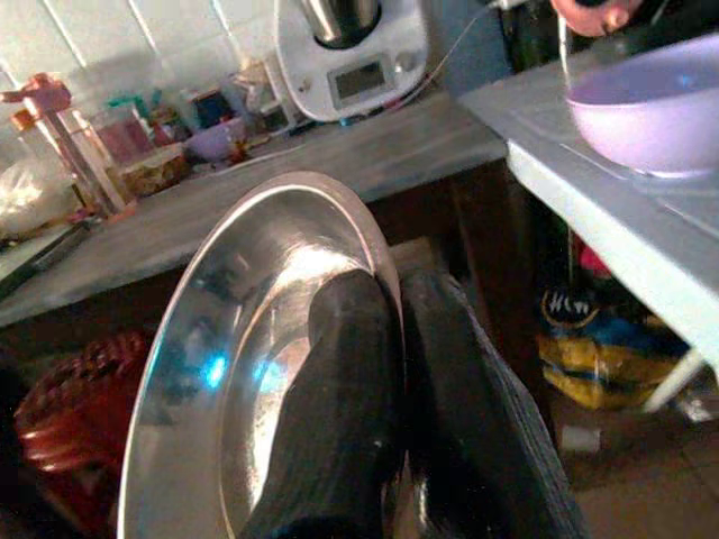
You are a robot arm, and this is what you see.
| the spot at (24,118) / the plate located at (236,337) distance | 0.908 meters |
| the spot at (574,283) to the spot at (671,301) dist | 0.782 meters |
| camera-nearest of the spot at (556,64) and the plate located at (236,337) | The plate located at (236,337) |
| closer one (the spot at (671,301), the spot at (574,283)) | The spot at (671,301) |
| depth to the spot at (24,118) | 0.841 meters |
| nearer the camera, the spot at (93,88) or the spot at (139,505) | The spot at (139,505) |
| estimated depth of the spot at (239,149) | 0.931 meters |
